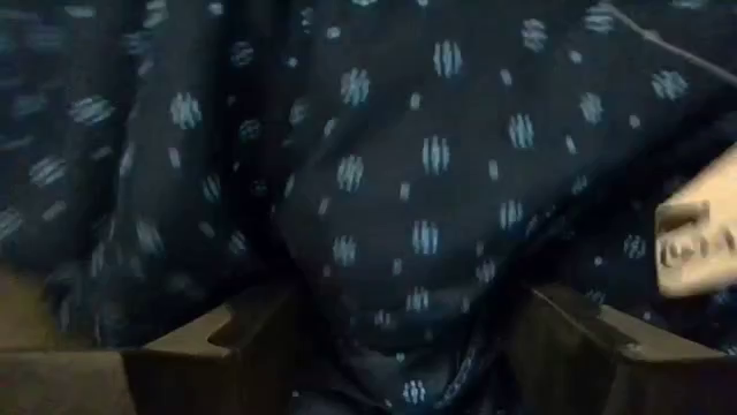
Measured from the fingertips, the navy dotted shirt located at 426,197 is 4 cm away.
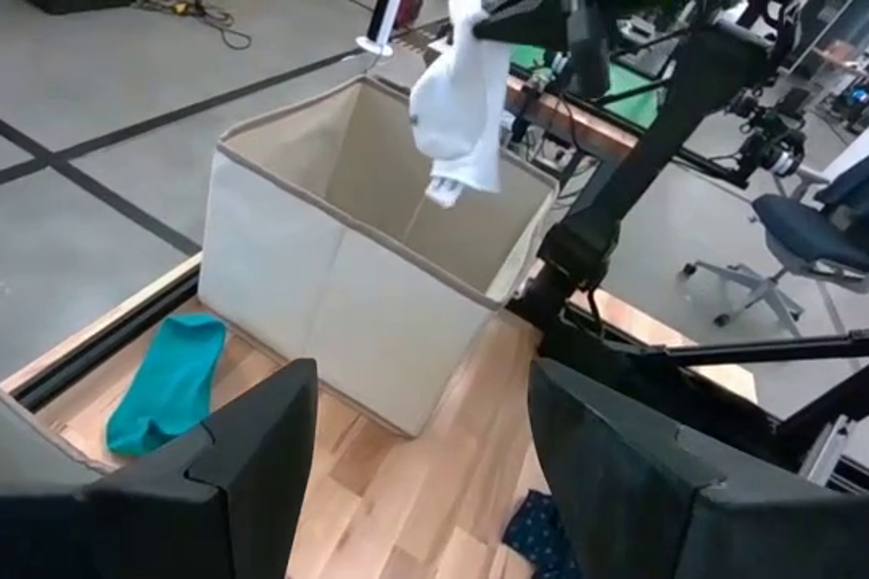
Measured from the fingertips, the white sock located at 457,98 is 39 cm away.
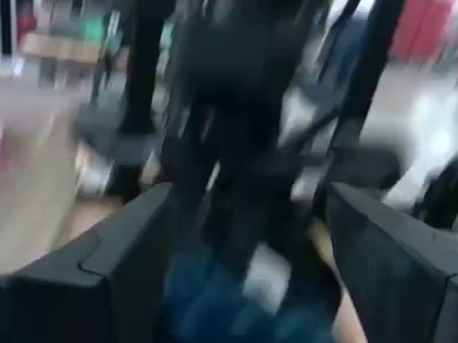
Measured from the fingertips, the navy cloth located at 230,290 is 10 cm away.
